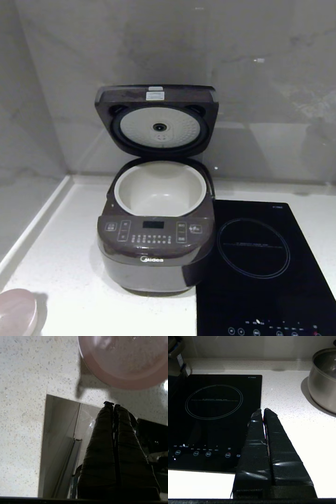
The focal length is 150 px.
Q: I'd like the distance from the camera to the pale pink bowl at x=134, y=359.
A) 39.6 cm
B) 19.9 cm
A: B
Q: Give me the depth of the point at x=76, y=368.
A) 43.6 cm
B) 21.8 cm
A: B
Q: Depth of the point at x=102, y=378 from the viewer?
A) 5.5 cm
B) 33.1 cm
C) 18.2 cm
D) 10.0 cm
A: C
Q: From the camera, how far is the point at x=23, y=379?
A) 23.9 cm
B) 12.9 cm
C) 44.2 cm
A: A
